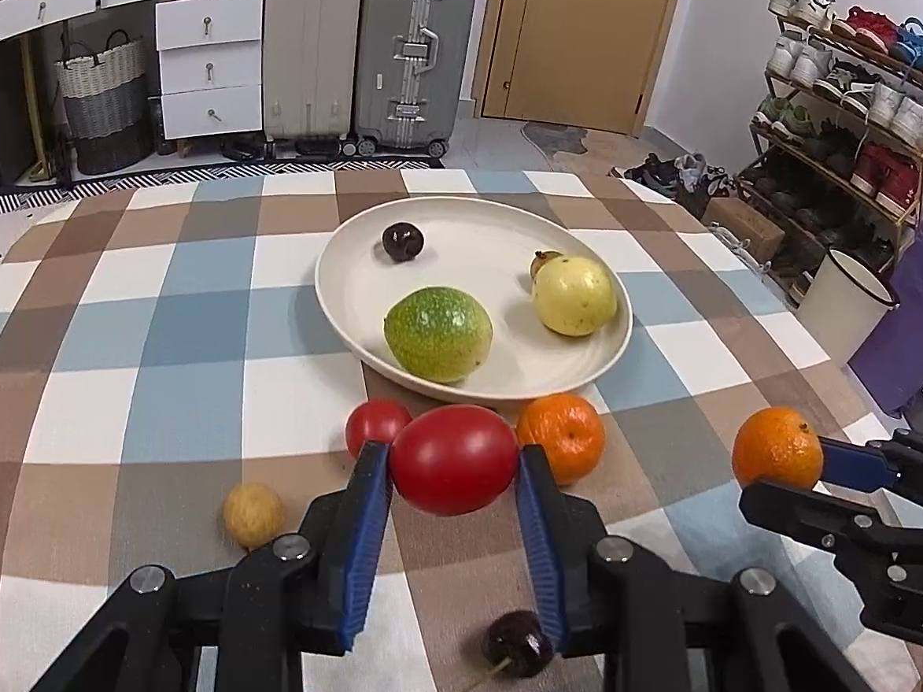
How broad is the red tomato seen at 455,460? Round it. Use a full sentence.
Side to side, the width of the red tomato seen at 455,460 is about 0.03 meters.

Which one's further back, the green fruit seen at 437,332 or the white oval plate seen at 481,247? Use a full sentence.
Of the green fruit seen at 437,332 and the white oval plate seen at 481,247, the one with the larger depth is the white oval plate.

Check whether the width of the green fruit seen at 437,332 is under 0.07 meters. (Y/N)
Y

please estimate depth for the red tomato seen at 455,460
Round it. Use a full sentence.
The red tomato seen at 455,460 appears at a camera distance of 0.11 meters.

